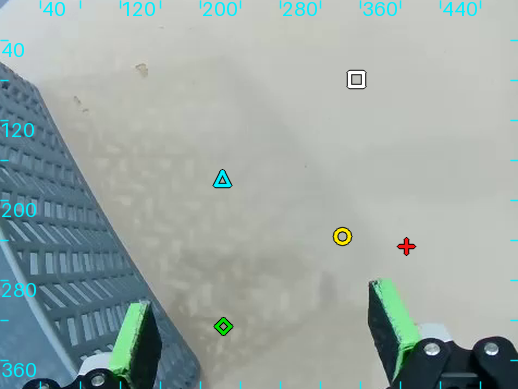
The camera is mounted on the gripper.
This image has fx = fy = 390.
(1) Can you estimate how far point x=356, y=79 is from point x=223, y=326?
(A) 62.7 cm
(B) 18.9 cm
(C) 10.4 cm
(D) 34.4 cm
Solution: B
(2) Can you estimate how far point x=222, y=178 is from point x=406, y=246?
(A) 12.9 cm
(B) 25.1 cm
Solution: A
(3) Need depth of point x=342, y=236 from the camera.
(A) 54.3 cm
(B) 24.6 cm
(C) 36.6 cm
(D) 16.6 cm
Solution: B
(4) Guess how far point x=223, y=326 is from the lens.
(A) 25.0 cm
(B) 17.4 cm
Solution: A
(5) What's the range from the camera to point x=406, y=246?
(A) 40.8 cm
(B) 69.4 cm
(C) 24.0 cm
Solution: C
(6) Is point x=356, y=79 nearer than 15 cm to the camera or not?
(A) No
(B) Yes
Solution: A
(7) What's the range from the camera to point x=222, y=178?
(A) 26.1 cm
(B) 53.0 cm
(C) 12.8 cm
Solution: A
